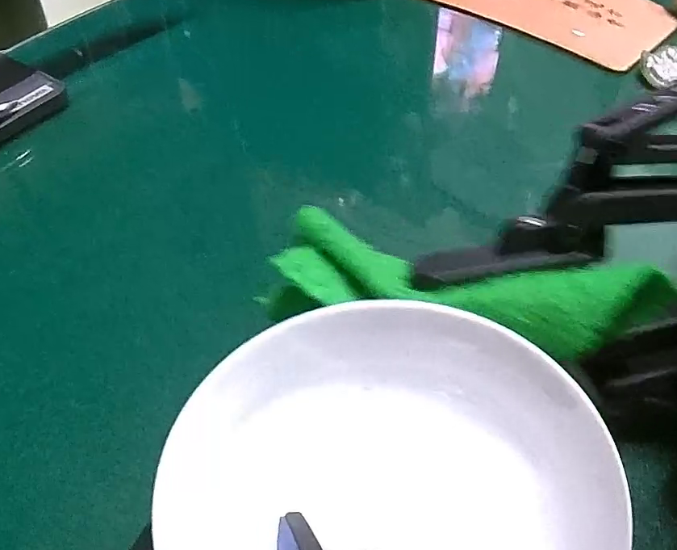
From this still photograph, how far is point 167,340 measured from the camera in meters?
0.22

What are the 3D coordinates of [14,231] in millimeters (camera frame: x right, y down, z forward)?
(-161, -28, 272)

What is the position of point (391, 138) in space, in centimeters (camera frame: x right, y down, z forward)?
(3.0, -7.5, 32.2)

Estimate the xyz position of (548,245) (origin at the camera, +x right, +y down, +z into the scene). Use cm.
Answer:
(6.4, -1.1, 17.6)

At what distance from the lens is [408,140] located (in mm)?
321

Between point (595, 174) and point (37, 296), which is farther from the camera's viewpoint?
point (37, 296)

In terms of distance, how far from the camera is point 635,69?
0.41 m

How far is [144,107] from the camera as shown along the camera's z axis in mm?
352

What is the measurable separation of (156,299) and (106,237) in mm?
52

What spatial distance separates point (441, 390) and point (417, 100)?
0.768ft

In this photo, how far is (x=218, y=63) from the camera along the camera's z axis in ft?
1.29

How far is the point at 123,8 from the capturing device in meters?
0.50

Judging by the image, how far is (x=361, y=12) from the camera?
45.9cm

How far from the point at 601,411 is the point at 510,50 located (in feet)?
0.99

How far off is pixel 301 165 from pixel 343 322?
15.7 cm

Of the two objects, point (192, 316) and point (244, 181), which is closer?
point (192, 316)

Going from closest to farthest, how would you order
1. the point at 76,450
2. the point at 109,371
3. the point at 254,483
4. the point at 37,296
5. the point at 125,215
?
the point at 254,483 → the point at 76,450 → the point at 109,371 → the point at 37,296 → the point at 125,215

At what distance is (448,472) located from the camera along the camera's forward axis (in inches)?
6.24

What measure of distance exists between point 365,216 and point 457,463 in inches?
5.54

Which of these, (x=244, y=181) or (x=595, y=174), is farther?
(x=244, y=181)

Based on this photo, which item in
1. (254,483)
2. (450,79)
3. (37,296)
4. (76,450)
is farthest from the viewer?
(450,79)

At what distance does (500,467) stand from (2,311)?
0.694ft

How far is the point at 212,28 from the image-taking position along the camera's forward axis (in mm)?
440
